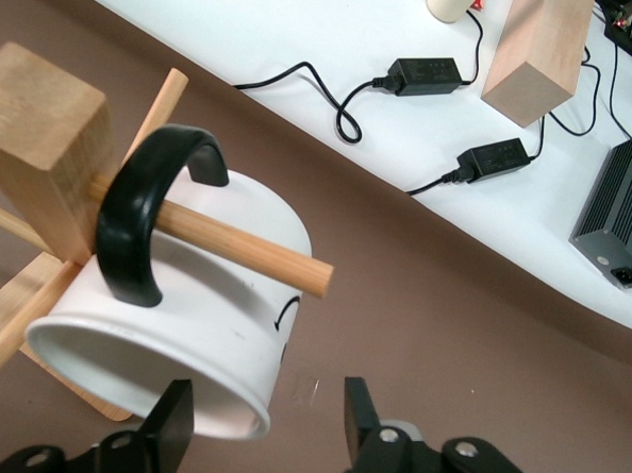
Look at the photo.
The cup at (214, 331): left or right of the hand?
left
wrist view, how much up or down to line the jaws with the cup at (214, 331)? A rough figure will do.
up 4 centimetres
Give the depth of the cup at (214, 331) relative to the camera. A rough figure will do.
about 13 centimetres
